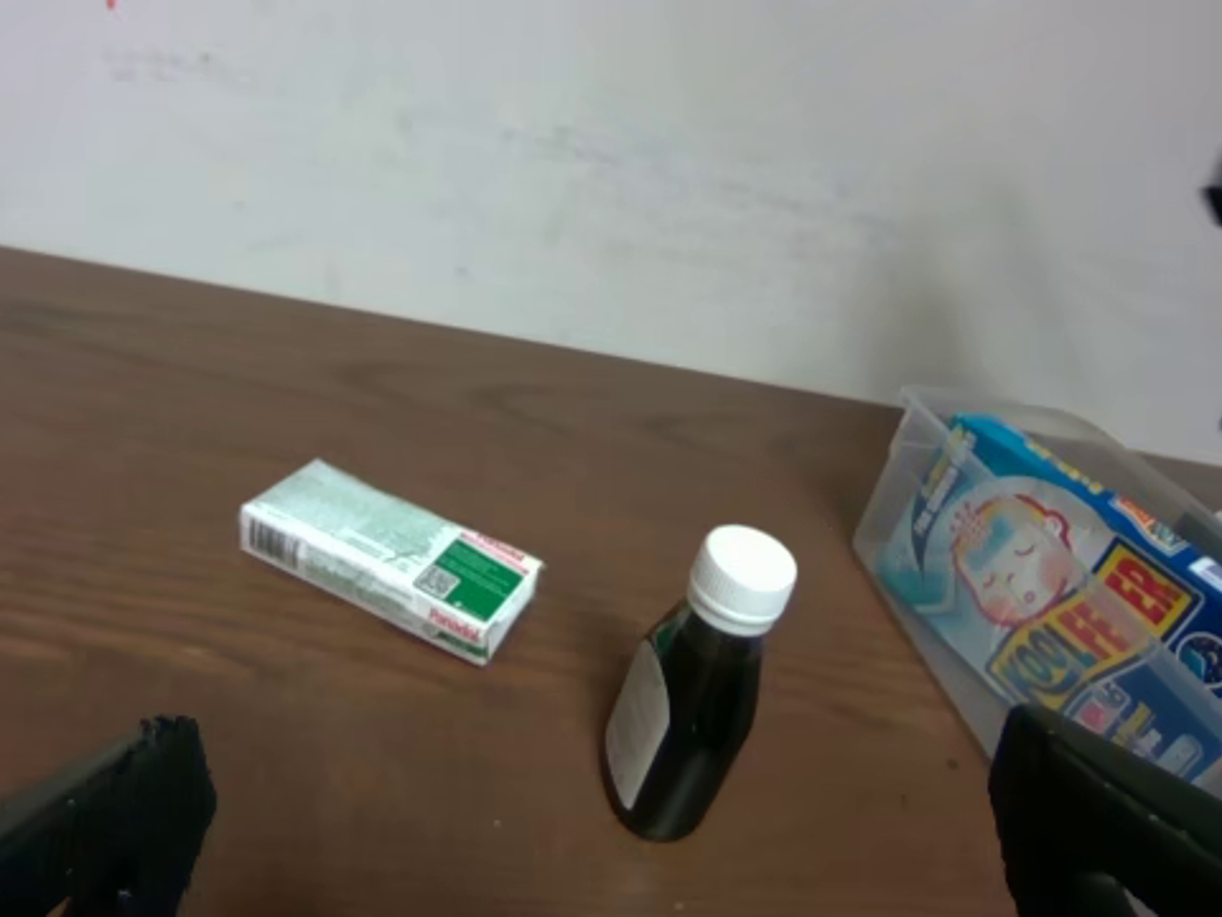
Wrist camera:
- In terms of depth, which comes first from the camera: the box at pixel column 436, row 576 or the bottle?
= bottle
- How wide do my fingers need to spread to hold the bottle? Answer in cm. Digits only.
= 4.2
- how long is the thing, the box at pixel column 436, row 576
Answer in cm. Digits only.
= 12.2
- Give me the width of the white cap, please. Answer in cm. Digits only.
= 2.8
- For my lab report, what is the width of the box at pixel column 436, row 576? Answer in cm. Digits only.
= 4.9
